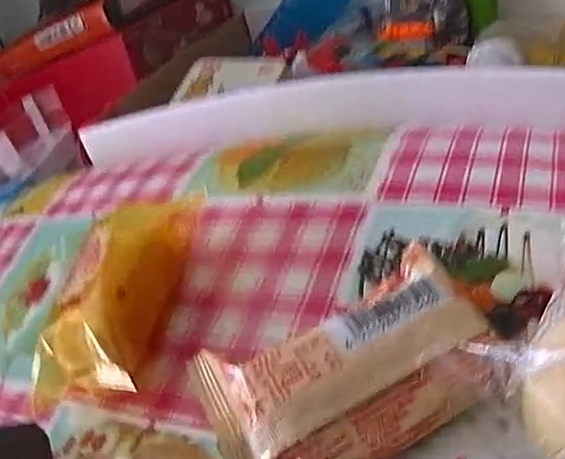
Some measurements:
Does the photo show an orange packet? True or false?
True
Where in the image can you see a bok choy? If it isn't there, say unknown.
unknown
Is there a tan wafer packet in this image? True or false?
True
